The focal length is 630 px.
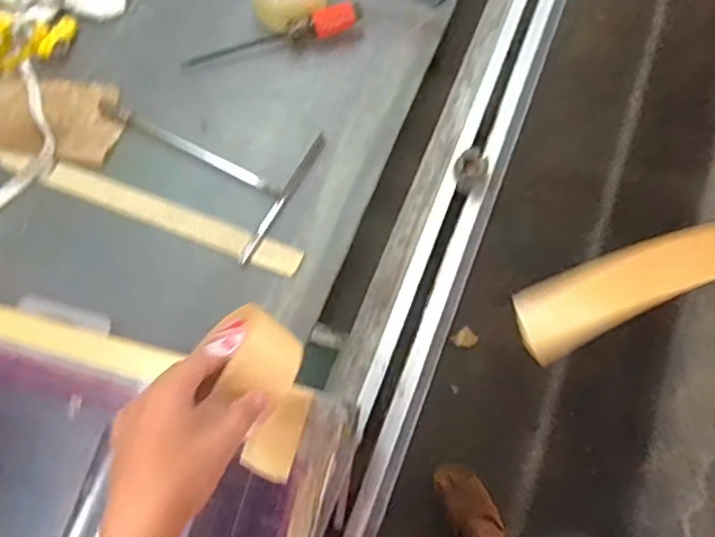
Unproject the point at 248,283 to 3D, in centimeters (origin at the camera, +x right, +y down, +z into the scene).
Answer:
(-12.4, 1.6, 70.8)

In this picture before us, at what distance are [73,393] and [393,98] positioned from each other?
1.689 ft

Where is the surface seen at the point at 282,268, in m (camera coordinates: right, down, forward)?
(-0.087, 0.000, 0.721)

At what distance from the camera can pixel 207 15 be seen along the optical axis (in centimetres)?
83.7

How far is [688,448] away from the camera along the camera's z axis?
133.0 centimetres

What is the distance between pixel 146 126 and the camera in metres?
0.780

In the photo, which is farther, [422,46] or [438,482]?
[438,482]

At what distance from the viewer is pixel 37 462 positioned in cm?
59.4

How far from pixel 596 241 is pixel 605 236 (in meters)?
0.025

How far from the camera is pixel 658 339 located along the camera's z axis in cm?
137.1

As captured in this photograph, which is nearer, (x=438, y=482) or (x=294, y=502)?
(x=294, y=502)

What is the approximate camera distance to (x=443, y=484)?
134.1 centimetres

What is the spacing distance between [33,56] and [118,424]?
1.979 feet

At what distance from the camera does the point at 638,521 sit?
1.278 meters

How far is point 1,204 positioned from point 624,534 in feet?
4.063

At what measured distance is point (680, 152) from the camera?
4.924 ft

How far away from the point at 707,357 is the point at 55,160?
1313mm

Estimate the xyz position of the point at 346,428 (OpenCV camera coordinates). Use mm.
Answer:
(-11, 146, 585)

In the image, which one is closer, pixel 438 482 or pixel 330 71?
pixel 330 71

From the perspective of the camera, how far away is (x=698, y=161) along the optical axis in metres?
1.497

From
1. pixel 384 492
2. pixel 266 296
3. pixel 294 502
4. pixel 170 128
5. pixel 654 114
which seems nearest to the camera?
pixel 294 502

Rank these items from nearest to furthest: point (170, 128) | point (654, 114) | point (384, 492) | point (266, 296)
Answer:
1. point (384, 492)
2. point (266, 296)
3. point (170, 128)
4. point (654, 114)

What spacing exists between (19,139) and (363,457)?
0.576 meters
